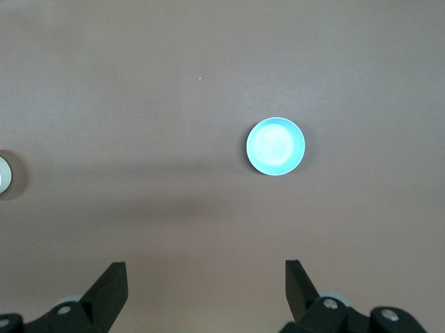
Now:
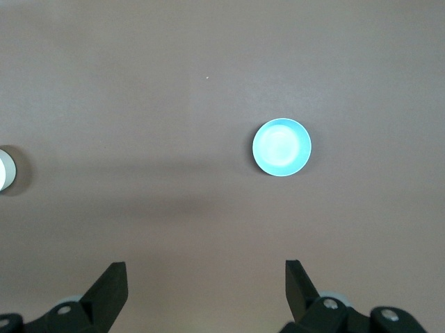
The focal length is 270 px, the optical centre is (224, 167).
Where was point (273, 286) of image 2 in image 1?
[271, 284]
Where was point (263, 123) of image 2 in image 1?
[256, 123]
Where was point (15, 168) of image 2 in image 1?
[11, 173]
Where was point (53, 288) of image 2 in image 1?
[52, 291]
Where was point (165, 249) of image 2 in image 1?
[162, 250]
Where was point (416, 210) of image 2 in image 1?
[412, 206]
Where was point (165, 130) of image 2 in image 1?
[160, 131]
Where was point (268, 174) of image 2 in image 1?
[263, 173]
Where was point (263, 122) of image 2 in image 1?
[257, 121]
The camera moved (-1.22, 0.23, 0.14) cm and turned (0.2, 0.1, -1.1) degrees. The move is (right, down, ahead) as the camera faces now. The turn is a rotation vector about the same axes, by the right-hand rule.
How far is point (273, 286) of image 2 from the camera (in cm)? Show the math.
Match in image 1: (271, 284)
Lens distortion: small
With the camera's turn undone = (271, 284) rotated by (-0.2, -0.1, 1.1) degrees = (268, 286)
Shift in x = 268 − 273 = -5 px, too small to triangulate
Depth by eye ≈ 64.6 cm
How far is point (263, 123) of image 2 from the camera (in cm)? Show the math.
Match in image 1: (256, 123)
Lens distortion: small
With the camera's turn undone = (256, 123) rotated by (-0.2, -0.1, 1.1) degrees = (256, 125)
Shift in x = 256 − 263 = -7 px, too small to triangulate
Depth by eye ≈ 58.9 cm
